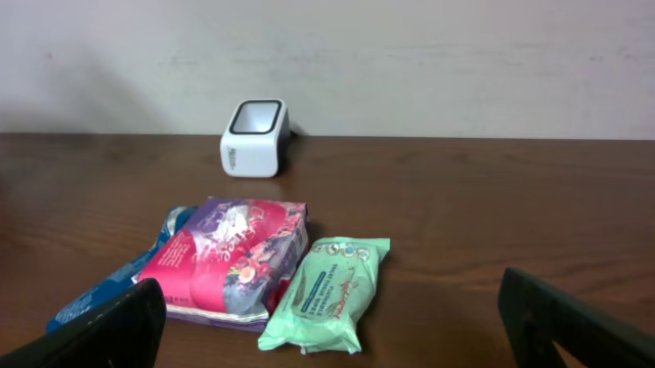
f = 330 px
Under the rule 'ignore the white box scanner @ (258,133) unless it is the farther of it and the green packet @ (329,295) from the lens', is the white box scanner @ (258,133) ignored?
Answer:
no
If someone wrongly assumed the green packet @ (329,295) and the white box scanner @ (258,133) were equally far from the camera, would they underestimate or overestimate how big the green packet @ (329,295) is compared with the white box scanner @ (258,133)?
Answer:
overestimate
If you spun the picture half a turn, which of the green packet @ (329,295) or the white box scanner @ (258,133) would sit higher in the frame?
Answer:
the green packet
